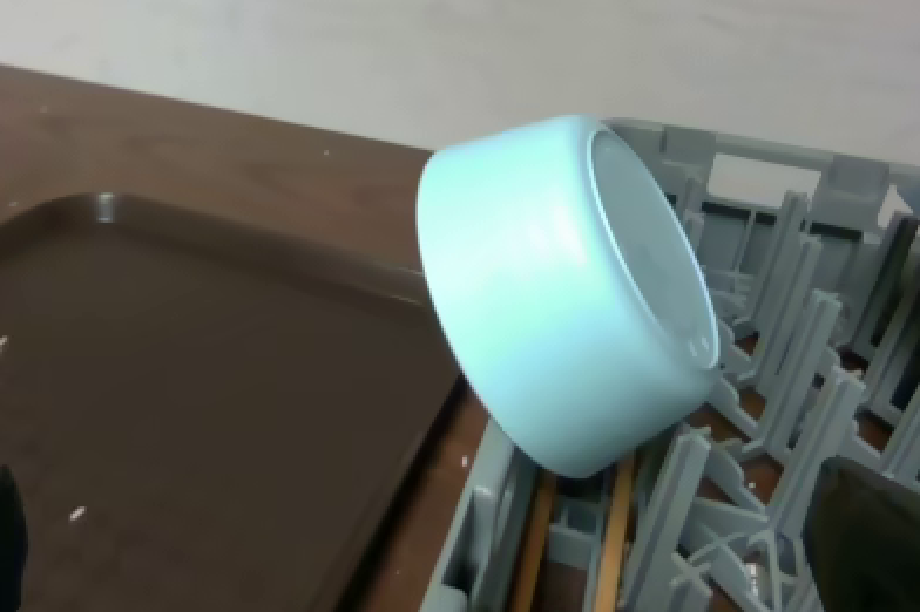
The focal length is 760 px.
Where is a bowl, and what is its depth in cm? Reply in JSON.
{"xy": [580, 301], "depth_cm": 20.0}
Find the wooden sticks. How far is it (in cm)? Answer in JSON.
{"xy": [611, 573], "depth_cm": 26.6}
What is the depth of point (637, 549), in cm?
26.0
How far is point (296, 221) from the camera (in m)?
0.522
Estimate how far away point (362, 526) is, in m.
0.299
